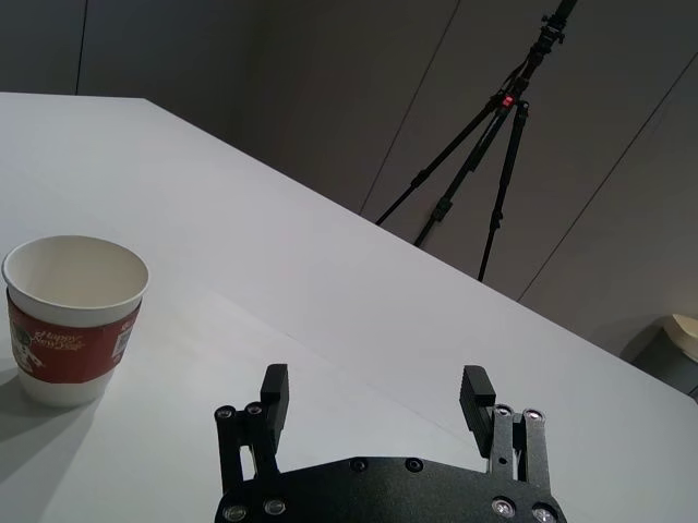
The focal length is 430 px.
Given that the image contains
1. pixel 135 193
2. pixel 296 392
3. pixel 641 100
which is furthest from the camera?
pixel 641 100

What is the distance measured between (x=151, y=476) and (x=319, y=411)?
174mm

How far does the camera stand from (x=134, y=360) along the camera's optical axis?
1.450 ft

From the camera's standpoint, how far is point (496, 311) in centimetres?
80.6

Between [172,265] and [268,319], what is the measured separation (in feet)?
0.53

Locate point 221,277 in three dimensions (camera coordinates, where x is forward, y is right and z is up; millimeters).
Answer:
(628, -190, -20)

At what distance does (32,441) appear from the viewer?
13.44 inches

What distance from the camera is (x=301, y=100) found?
1990mm

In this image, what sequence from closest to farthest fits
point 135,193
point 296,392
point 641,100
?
point 296,392 → point 135,193 → point 641,100

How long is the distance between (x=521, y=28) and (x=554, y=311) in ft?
3.79

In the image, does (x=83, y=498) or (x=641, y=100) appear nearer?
(x=83, y=498)

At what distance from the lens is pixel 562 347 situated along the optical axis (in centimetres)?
78.7

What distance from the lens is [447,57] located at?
1622 mm

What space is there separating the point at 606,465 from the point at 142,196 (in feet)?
2.73

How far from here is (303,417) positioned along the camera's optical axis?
0.45 metres

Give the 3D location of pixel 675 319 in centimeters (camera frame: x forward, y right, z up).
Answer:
(169.0, 129.2, -22.3)

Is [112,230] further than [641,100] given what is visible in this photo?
No

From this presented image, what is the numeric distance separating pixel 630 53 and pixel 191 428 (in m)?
1.67

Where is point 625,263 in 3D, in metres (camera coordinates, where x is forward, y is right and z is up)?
(1.689, 1.089, 0.003)

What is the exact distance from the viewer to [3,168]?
0.66m

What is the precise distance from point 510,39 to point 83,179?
56.61 inches

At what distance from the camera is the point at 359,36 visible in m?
1.74

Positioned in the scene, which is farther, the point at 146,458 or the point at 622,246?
the point at 622,246
